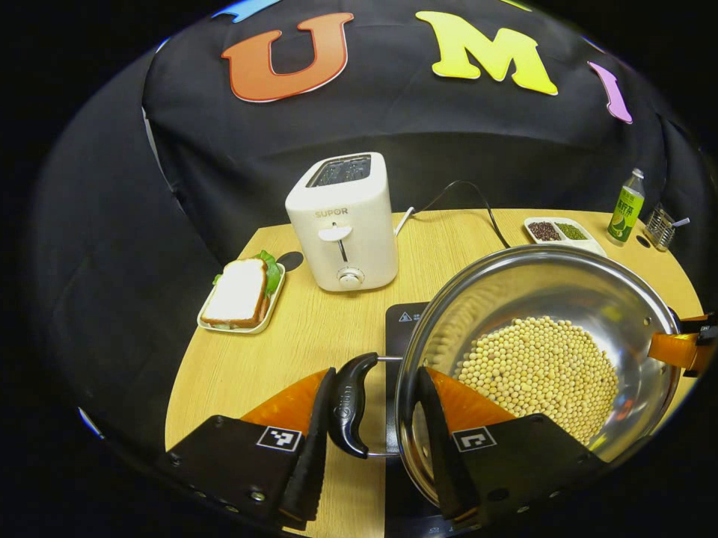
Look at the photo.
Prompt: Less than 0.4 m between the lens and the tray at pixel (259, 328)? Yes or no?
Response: yes

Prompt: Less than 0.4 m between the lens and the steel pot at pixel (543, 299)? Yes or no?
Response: yes

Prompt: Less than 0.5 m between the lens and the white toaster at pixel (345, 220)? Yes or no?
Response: yes

